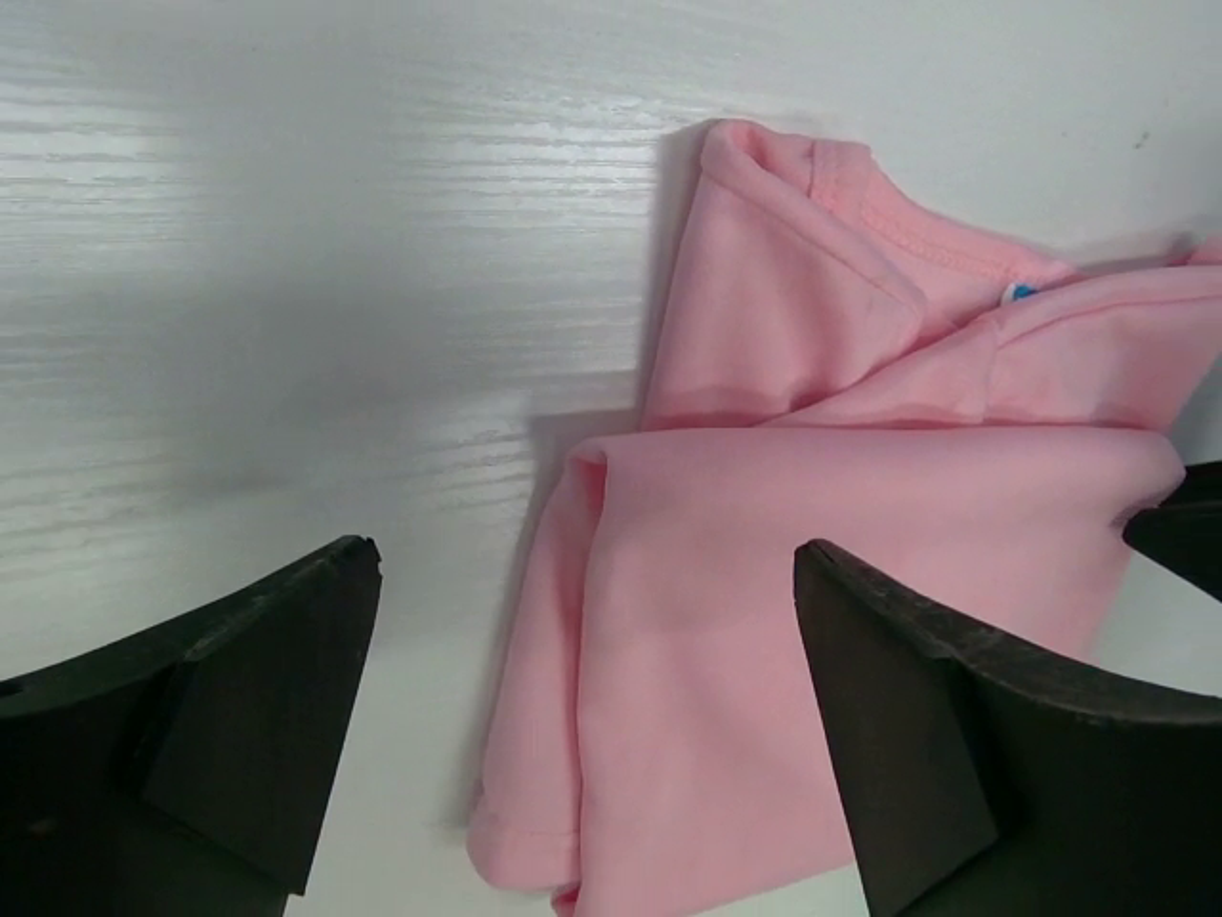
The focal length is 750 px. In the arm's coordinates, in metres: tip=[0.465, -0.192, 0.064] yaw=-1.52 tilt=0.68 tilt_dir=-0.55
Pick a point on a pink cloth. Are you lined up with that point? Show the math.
Pink cloth: pixel (850, 396)
Where the gripper would land, going straight down: (518, 478)
Error right in the image ≈ 0.091 m
Error up in the image ≈ 0.014 m
Image right, in the arm's axes = (cos(yaw), sin(yaw)) = (cos(-1.52), sin(-1.52)) = (0.051, -0.999)
Image up, in the arm's axes = (-sin(yaw), cos(yaw)) = (0.999, 0.051)
Move = error right × image right + error up × image up = 0.091 × (0.051, -0.999) + 0.014 × (0.999, 0.051) = (0.019, -0.090) m
Target = tip + move = (0.465, -0.192) + (0.019, -0.090) = (0.484, -0.282) m
Distance to move = √(0.019² + (-0.090)²) = 0.092 m
Lined up (within 0.02 m)? 0.092 ≥ 0.02, so no
